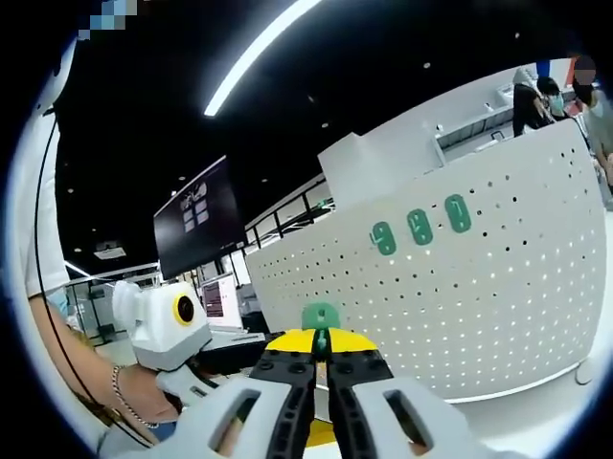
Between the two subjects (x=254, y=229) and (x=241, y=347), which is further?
(x=254, y=229)

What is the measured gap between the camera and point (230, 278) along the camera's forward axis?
746mm

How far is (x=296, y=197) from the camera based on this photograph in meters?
4.286

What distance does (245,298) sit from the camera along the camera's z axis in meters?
3.078

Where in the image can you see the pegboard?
(498,287)

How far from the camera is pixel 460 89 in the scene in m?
1.690

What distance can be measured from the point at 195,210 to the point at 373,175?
7.872 feet

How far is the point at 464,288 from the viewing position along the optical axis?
0.197 meters

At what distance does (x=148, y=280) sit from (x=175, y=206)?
5.520 meters

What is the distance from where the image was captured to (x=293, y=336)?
9.3 cm

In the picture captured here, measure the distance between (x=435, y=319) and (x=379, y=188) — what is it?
257.1 cm

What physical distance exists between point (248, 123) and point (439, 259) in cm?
273.1

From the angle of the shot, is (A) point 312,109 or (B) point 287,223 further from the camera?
(B) point 287,223

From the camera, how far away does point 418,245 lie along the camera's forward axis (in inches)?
9.14

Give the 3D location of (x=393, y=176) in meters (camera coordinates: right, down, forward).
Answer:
(1.033, -0.800, 2.572)

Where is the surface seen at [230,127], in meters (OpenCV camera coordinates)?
(-1.134, -1.388, 2.183)

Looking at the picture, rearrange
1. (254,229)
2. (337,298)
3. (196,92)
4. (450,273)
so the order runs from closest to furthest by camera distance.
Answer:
1. (450,273)
2. (337,298)
3. (196,92)
4. (254,229)

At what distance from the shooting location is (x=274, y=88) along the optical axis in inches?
72.43
